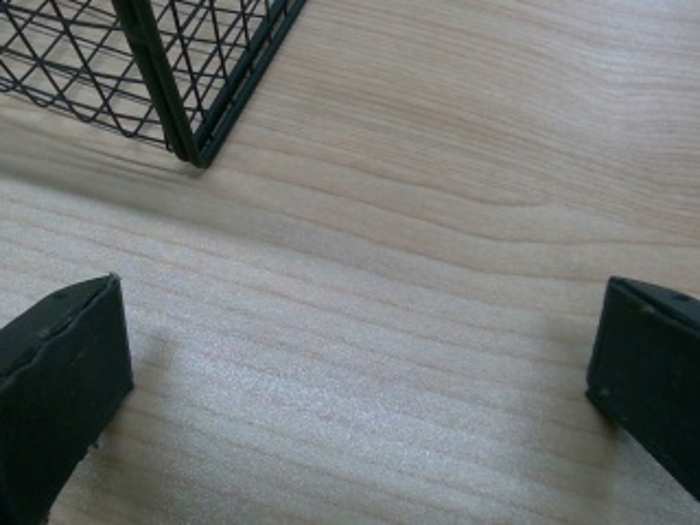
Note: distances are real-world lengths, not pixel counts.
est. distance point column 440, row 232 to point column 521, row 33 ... 0.076 m
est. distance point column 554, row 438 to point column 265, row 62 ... 0.117 m
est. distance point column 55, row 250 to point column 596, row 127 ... 0.139 m
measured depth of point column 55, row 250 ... 0.105 m
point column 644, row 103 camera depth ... 0.135 m
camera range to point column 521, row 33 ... 0.146 m
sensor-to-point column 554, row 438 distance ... 0.094 m
